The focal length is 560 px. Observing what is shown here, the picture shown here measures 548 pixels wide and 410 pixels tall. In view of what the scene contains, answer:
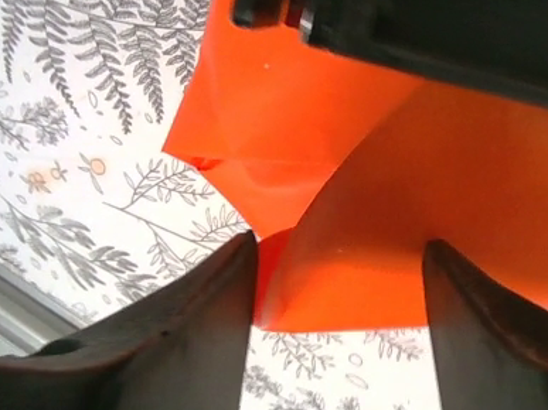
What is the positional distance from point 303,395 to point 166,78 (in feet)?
0.536

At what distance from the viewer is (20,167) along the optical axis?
31.0 centimetres

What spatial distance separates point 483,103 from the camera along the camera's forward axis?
0.412ft

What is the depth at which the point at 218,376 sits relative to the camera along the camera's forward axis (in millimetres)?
110

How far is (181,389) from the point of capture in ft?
0.286

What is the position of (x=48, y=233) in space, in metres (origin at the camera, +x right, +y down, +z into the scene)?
(-0.119, 0.015, 0.315)

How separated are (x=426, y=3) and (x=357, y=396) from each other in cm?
21.0

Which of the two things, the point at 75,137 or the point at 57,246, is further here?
the point at 57,246

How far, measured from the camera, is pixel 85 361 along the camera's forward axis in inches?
2.76

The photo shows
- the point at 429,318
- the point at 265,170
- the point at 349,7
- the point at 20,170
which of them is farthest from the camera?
the point at 20,170

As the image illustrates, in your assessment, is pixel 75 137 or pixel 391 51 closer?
pixel 391 51

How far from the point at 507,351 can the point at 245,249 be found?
0.248 feet

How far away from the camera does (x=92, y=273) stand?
1.017 feet

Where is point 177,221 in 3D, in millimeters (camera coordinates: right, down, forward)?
(-45, 8, 276)

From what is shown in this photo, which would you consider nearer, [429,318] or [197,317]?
[197,317]

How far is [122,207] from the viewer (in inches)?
11.35

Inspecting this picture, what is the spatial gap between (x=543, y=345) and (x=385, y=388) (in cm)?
19.2

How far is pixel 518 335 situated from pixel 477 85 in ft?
0.136

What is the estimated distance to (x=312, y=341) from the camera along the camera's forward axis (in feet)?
0.865

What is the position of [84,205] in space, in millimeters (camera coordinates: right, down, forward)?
(-96, 0, 299)

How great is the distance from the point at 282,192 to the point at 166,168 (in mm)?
67

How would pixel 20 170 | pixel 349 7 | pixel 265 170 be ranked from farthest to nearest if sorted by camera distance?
pixel 20 170
pixel 265 170
pixel 349 7

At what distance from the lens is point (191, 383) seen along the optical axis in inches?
3.67
